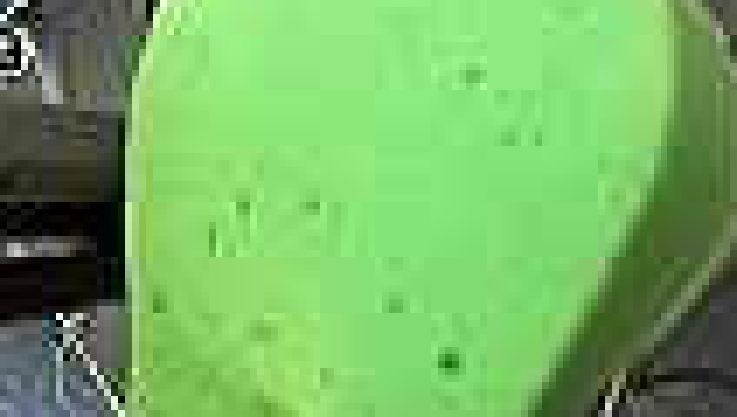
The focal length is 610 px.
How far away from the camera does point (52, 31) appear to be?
22.23 inches

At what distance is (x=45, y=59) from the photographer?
56.8 cm

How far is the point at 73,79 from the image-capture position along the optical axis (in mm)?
556

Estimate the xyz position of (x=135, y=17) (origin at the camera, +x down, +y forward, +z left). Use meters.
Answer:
(-0.175, 0.526, 0.212)

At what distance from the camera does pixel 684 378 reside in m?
0.670

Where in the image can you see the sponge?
[420,170]

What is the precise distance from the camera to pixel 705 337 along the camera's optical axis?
2.180ft

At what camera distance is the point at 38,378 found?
99.5cm

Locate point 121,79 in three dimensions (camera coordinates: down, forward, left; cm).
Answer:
(-11.9, 53.1, 22.7)

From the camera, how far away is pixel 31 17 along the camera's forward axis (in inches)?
22.63

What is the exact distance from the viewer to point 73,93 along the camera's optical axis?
0.556 meters
